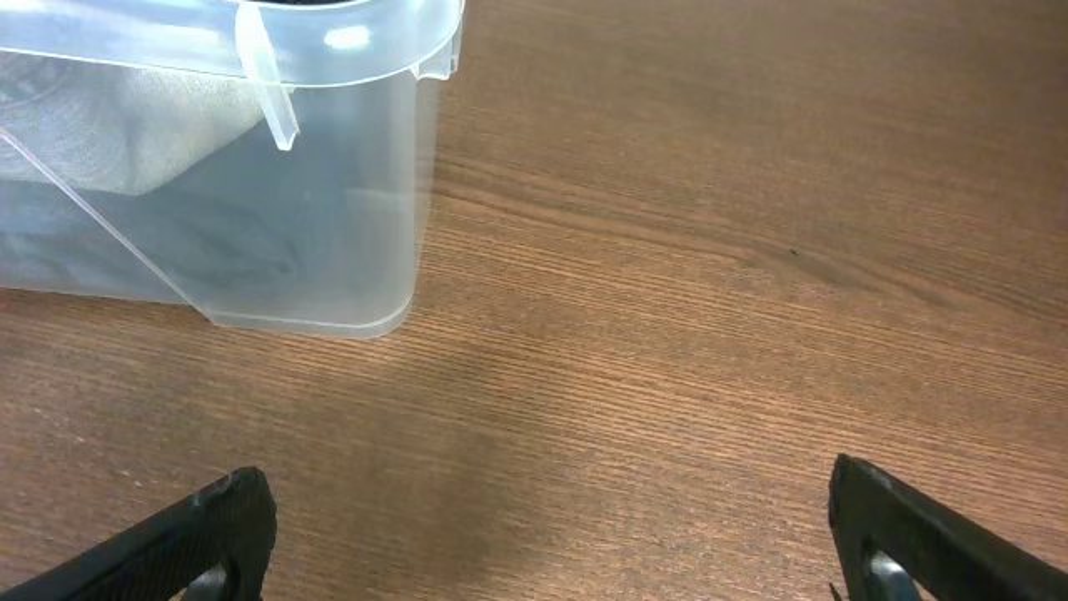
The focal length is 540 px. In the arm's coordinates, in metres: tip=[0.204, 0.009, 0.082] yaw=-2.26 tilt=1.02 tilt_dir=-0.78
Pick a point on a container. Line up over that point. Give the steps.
Container: at (217, 122)
Spot straight below the gripper: (489, 568)
Offset right in the picture ≈ -0.068 m
Offset up in the picture ≈ 0.068 m
Picture right, in the arm's axes = (cos(yaw), sin(yaw)) = (cos(-2.26), sin(-2.26)) = (-0.636, -0.772)
Picture up, in the arm's axes = (-sin(yaw), cos(yaw)) = (0.772, -0.636)
Move = offset right × picture right + offset up × picture up = -0.068 × (-0.636, -0.772) + 0.068 × (0.772, -0.636) = (0.096, 0.009) m
Goal = tip + move = (0.204, 0.009) + (0.096, 0.009) = (0.300, 0.018) m
Length of the move = √(0.096² + 0.009²) = 0.096 m
Lined up already (within 0.02 m)? 0.096 ≥ 0.02, so no
